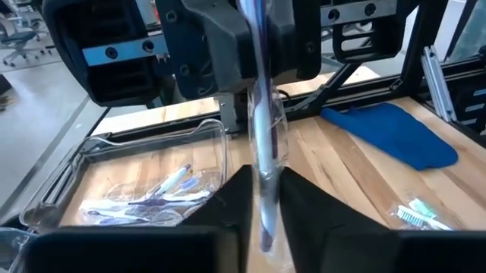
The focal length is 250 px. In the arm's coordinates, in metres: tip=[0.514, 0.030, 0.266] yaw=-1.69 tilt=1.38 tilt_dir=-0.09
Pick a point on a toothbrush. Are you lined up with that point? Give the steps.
Toothbrush: at (407, 214)
Going straight down, the gripper lands at: (267, 181)
Error right in the picture ≈ 0.174 m
Error up in the picture ≈ 0.147 m, after correcting for the viewing angle (in raw pixels, the point is below the landing spot)
Picture right, in the arm's axes = (cos(yaw), sin(yaw)) = (cos(-1.69), sin(-1.69)) = (-0.119, -0.993)
Picture up, in the arm's axes = (-sin(yaw), cos(yaw)) = (0.993, -0.119)
Move = error right · picture right + error up · picture up = 0.174 · (-0.119, -0.993) + 0.147 · (0.993, -0.119) = (0.125, -0.190) m
Goal = tip + move = (0.514, 0.030) + (0.125, -0.190) = (0.639, -0.160) m
Length of the move = √(0.125² + (-0.190)²) = 0.227 m
Lined up (within 0.02 m)? 0.227 ≥ 0.02, so no
